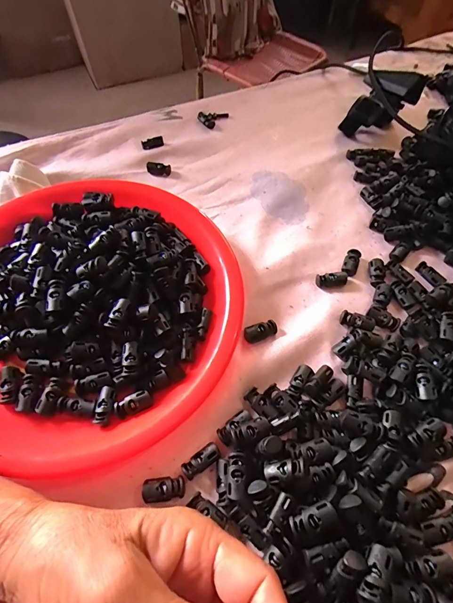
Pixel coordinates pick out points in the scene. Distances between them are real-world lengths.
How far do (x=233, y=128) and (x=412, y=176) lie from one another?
22.7 cm

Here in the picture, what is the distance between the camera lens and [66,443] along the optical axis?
8.97 inches

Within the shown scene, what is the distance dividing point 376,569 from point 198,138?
0.449 m

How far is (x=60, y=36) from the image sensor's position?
1289 mm

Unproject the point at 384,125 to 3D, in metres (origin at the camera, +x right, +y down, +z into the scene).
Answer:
(0.207, -0.230, 0.434)

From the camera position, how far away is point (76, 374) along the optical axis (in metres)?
0.254

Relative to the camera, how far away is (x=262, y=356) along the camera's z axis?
266 mm

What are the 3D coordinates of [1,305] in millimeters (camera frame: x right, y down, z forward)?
(-185, 4, 272)

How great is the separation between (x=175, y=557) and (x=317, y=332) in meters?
0.185

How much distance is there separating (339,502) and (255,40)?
4.123ft

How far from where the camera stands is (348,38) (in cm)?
143.9

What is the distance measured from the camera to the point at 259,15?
3.266 feet

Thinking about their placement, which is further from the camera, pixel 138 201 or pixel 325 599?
pixel 138 201

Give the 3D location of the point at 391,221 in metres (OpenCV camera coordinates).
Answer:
(0.165, -0.081, 0.333)

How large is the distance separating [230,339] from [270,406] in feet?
0.190

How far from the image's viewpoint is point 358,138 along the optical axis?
423 millimetres

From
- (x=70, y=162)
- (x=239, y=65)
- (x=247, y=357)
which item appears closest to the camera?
(x=247, y=357)

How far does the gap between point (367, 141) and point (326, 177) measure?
0.097 m

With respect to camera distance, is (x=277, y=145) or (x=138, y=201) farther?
(x=277, y=145)

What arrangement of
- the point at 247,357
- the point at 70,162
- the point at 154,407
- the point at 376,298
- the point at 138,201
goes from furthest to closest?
1. the point at 70,162
2. the point at 138,201
3. the point at 376,298
4. the point at 247,357
5. the point at 154,407

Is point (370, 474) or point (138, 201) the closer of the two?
point (370, 474)

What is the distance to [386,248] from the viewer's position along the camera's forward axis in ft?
1.090

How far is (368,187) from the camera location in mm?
364
